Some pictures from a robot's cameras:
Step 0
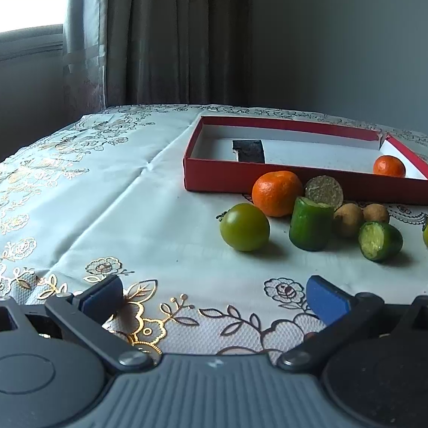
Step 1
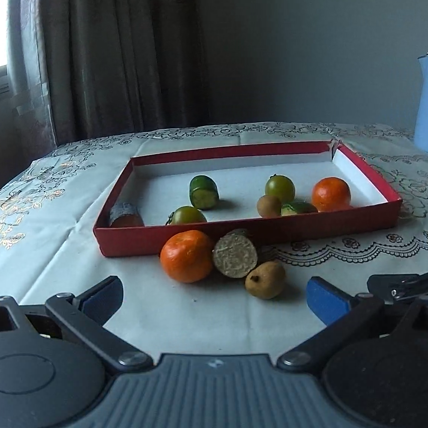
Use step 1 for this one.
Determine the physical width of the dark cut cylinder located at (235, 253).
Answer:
3.4 centimetres
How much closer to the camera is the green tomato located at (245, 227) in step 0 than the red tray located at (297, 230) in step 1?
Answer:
5.9 centimetres
